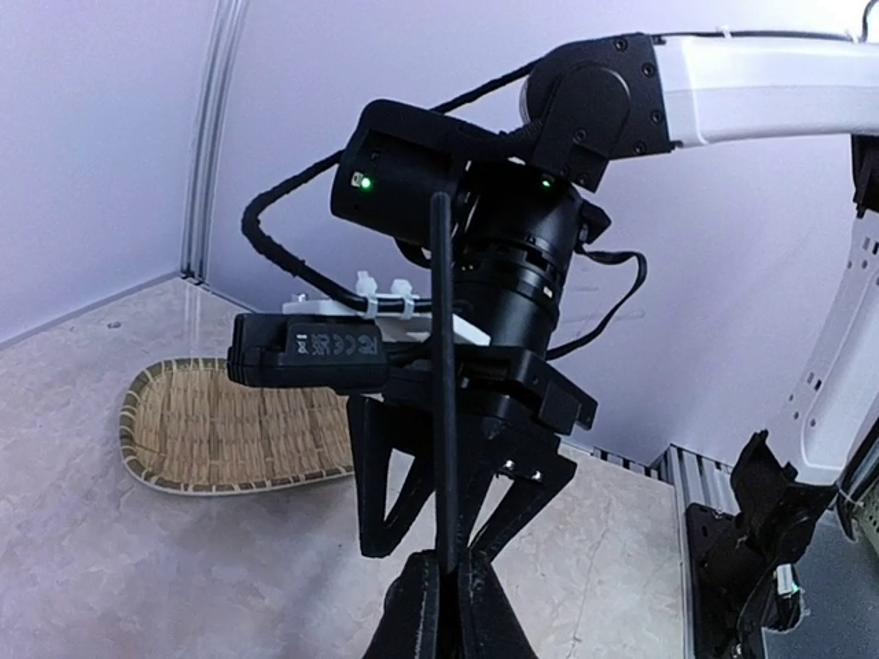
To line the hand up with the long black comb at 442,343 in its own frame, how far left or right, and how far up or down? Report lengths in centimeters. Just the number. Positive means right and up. (-0.1, 4.2)
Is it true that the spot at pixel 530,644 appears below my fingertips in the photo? yes
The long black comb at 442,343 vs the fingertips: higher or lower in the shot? higher
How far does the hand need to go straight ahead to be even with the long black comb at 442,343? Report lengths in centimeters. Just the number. 2.4
